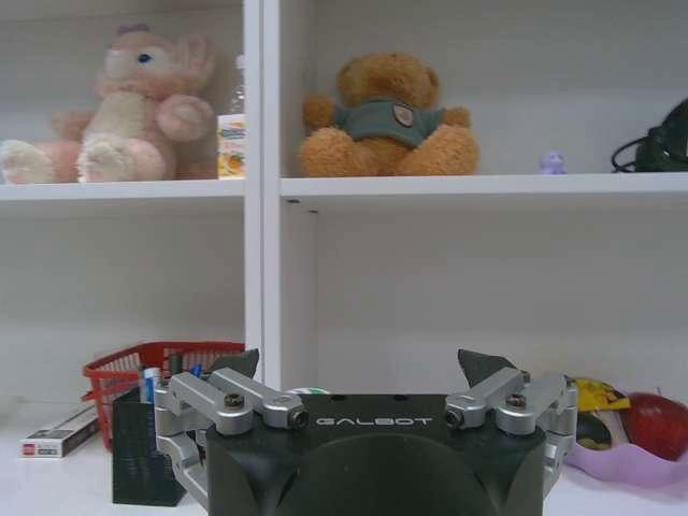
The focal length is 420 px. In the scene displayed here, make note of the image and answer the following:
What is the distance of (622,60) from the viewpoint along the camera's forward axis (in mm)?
626

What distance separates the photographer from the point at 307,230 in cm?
61.2

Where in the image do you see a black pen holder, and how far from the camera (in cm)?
[145,453], 43.7 cm

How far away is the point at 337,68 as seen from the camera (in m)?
0.669

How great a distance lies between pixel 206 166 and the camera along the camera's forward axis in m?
0.643

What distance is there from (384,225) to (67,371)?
60.8 centimetres

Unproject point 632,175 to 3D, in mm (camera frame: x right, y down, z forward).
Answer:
(286, -83, 406)

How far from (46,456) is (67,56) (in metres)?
0.637

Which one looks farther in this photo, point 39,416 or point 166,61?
point 39,416

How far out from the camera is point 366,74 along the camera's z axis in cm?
56.4

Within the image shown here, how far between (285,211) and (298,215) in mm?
69

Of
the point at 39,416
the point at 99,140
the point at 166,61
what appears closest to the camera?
the point at 99,140

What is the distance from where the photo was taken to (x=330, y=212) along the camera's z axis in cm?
63.2

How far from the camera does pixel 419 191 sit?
0.427m

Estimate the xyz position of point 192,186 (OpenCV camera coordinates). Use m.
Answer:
(-0.157, -0.080, 0.452)

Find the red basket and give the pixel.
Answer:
(141, 371)

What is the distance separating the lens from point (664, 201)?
49.0 cm

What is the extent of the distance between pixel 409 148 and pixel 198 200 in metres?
0.269

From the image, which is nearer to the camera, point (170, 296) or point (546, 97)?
point (546, 97)
